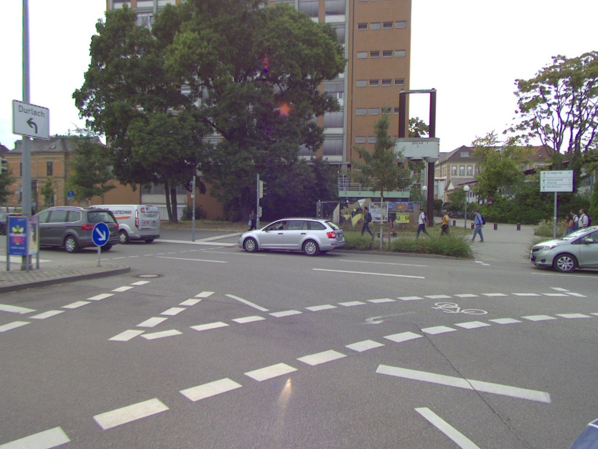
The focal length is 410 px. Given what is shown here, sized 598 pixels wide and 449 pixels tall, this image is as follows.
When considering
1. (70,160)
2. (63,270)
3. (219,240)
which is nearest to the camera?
(63,270)

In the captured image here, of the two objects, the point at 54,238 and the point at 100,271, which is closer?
the point at 100,271

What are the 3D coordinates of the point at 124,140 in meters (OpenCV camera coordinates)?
(-13.94, -6.43, 31.97)

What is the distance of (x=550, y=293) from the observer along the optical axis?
9068mm

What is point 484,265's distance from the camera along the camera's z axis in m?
14.4

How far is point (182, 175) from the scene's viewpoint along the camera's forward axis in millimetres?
28725

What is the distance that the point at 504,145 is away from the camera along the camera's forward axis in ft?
170

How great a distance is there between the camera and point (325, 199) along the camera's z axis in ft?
105

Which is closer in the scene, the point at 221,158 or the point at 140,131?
the point at 140,131

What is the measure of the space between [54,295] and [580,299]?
988 centimetres

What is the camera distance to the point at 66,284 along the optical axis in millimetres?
8274

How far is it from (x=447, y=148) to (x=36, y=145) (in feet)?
243

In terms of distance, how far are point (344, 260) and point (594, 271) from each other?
24.9 ft

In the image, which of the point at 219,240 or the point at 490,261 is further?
the point at 219,240

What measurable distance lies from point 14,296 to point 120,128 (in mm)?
30468

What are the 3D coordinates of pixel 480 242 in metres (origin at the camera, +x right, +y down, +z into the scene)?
(8.91, 0.86, 21.19)

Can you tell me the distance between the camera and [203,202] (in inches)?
1766

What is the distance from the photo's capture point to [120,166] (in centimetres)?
3251

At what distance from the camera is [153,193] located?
4601cm

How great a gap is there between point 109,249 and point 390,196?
18.7 metres

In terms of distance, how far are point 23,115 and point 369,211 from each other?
18.1 meters

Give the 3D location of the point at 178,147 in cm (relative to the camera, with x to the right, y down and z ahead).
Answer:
(-807, -496, 2706)

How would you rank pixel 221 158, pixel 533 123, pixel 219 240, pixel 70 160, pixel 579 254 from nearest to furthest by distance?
pixel 579 254, pixel 219 240, pixel 70 160, pixel 221 158, pixel 533 123
